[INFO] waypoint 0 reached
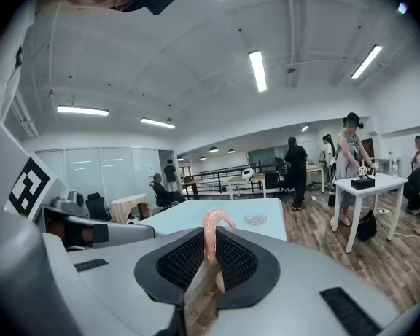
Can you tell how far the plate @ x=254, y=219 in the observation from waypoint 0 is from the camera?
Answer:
I'd estimate 0.7 meters.
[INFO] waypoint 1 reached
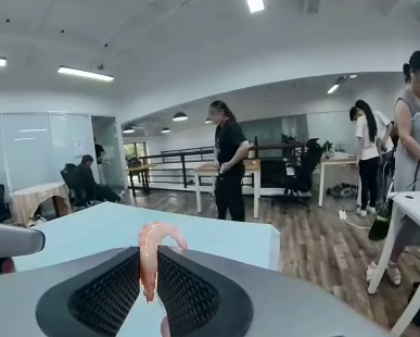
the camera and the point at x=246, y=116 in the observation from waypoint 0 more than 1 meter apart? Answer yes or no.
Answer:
Yes
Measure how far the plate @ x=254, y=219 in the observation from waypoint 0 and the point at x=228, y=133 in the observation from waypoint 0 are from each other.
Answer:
~3.4 meters
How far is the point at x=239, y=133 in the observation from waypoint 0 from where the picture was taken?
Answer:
Close to 3.5 meters.
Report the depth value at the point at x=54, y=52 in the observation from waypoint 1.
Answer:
About 1.8 meters from the camera.
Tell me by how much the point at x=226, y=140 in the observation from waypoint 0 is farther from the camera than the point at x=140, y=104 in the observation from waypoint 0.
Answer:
1.1 meters behind.
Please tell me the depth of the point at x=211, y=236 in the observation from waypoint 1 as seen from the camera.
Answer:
Close to 0.7 meters.
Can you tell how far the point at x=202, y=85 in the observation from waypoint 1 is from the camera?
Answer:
Its depth is about 3.2 meters.
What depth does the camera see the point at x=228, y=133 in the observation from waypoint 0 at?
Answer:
It's 3.7 meters away.
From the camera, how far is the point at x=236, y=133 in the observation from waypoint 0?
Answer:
3.6 meters, roughly.
